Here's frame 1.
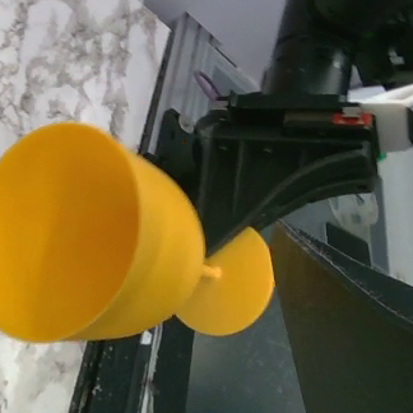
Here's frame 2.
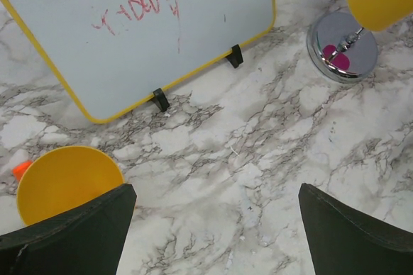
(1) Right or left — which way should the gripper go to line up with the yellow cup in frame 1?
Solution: left
